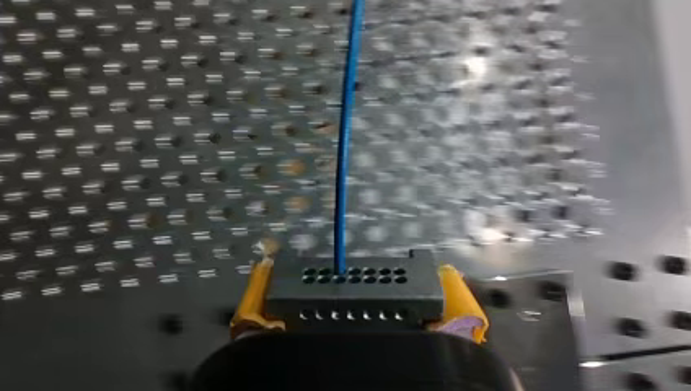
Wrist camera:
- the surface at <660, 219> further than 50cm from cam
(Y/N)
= N
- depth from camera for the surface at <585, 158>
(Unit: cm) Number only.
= 26.7
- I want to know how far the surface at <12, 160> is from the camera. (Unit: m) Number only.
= 0.251
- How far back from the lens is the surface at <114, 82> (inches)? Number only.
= 10.0
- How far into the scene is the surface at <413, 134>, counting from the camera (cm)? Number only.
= 26.3
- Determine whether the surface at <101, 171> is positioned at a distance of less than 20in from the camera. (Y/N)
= Y
